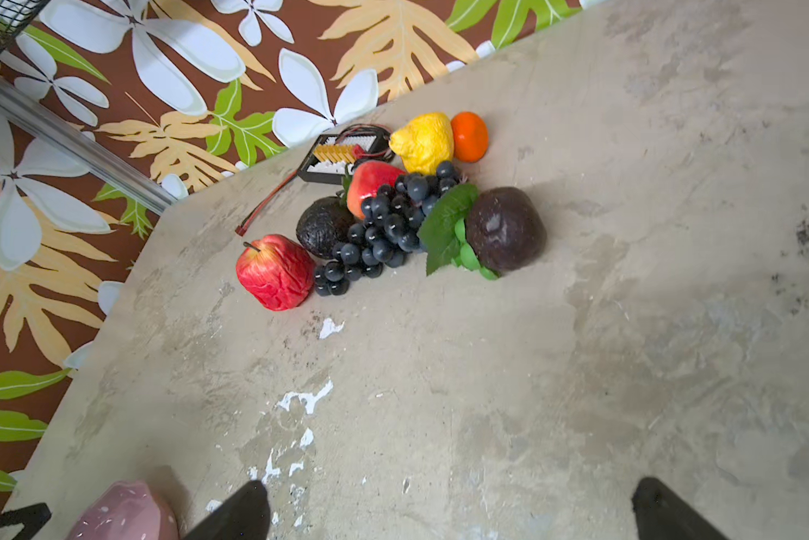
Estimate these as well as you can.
A list of the two items meant to run from left to right was accidentally written right to left. Which item heads that mistaken list, the yellow lemon seen at <422, 140> or the red apple seen at <273, 265>? Answer: the yellow lemon
Is it untrue that the red apple seen at <273, 265> is not right of the yellow lemon seen at <422, 140>? Answer: no
